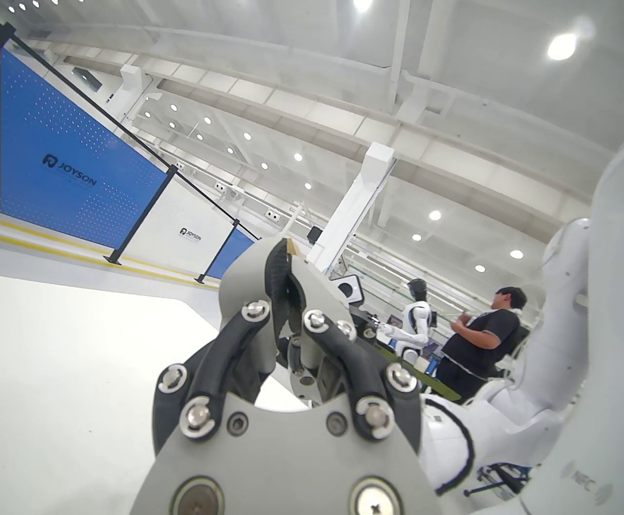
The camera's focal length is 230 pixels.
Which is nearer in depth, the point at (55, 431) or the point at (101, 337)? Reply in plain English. Measured from the camera, the closer of the point at (55, 431) and the point at (101, 337) is the point at (55, 431).
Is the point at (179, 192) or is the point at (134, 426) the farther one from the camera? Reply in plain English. In terms of distance to the camera, between the point at (179, 192) and the point at (134, 426) the larger belongs to the point at (179, 192).
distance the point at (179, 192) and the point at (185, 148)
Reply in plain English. Going straight from the point at (179, 192) to the point at (185, 148) covers 5.20 m.
